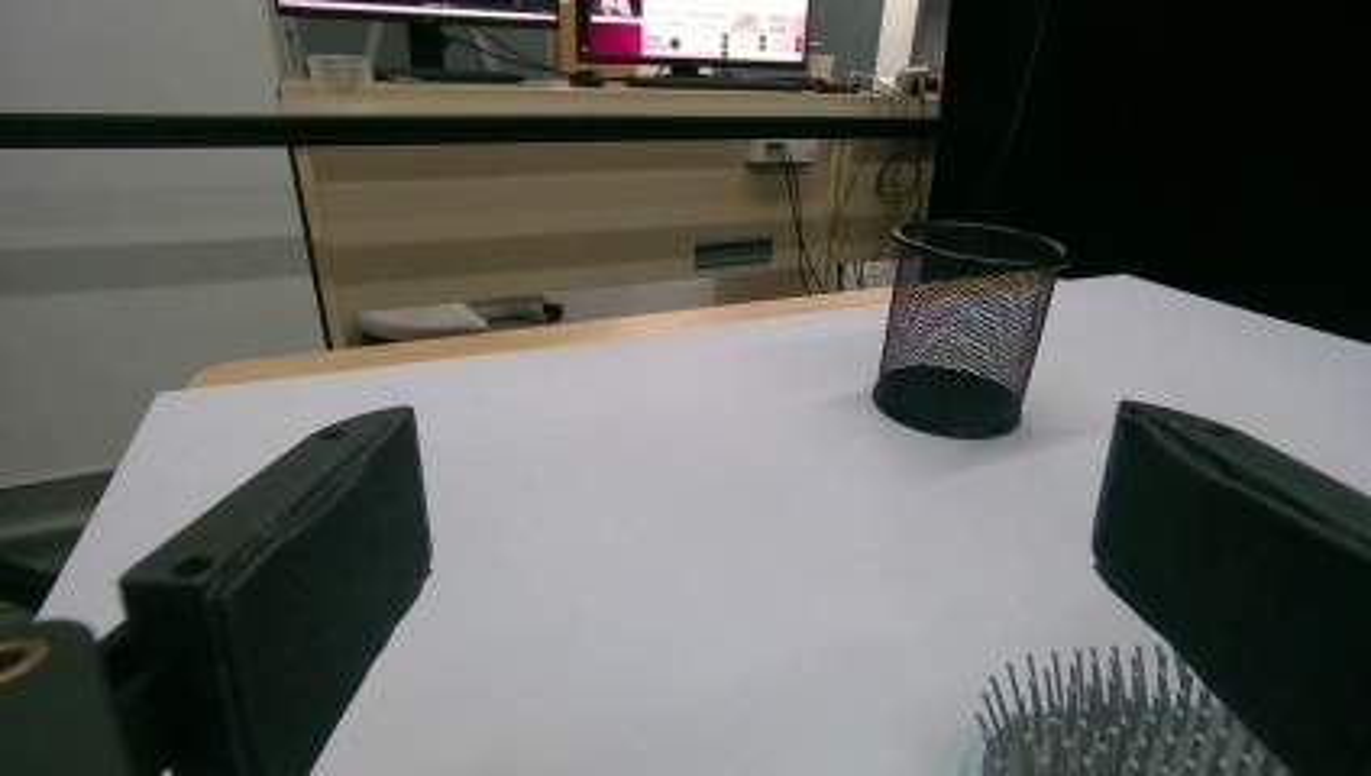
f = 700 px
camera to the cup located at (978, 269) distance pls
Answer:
33.4 centimeters
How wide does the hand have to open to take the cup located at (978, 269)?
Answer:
7.4 centimeters
